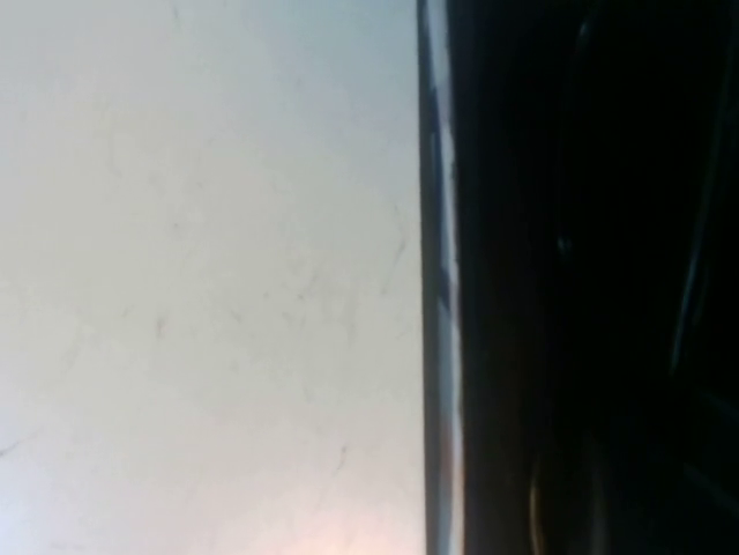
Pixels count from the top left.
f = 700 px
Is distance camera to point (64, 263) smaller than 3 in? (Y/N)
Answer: N
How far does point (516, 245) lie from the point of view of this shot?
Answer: 5.3 in
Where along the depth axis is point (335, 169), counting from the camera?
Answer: 5.6 in
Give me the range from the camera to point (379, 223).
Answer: 5.7 in
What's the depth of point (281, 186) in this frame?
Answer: 5.7 in
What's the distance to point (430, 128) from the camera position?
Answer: 5.6 in
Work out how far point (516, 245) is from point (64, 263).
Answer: 3.7 in
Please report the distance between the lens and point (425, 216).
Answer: 5.7 in
